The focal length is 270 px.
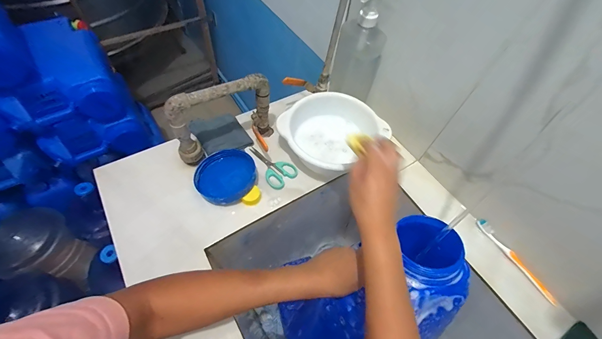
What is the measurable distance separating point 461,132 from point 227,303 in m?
0.488

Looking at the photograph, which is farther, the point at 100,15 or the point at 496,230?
the point at 100,15

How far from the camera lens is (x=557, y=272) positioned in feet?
1.539

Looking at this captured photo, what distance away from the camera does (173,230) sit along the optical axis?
1.685 feet

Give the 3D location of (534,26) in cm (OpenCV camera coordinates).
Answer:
(31.1, -19.0, 36.1)

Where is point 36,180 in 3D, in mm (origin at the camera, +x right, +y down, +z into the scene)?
(-1011, 43, 1035)

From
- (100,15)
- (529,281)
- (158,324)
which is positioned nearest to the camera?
(158,324)

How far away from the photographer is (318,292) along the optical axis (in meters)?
0.362

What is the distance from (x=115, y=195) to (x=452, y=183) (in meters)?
0.685

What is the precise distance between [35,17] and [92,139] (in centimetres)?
46.3

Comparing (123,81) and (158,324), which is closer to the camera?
(158,324)

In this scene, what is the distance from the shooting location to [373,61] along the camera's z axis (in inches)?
22.59

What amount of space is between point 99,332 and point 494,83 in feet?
1.948

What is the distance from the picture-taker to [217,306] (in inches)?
13.06

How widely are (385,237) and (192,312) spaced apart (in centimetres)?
25.0

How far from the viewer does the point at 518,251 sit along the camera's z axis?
1.672 ft

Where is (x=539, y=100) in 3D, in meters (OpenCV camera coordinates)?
(0.336, -0.098, 0.382)

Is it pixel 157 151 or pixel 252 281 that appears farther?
pixel 157 151

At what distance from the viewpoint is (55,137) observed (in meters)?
0.932

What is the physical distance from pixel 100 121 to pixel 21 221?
0.534 meters

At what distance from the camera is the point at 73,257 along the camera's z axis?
43.67 inches

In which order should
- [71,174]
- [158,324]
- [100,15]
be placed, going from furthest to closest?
[100,15], [71,174], [158,324]

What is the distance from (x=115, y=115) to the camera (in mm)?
996
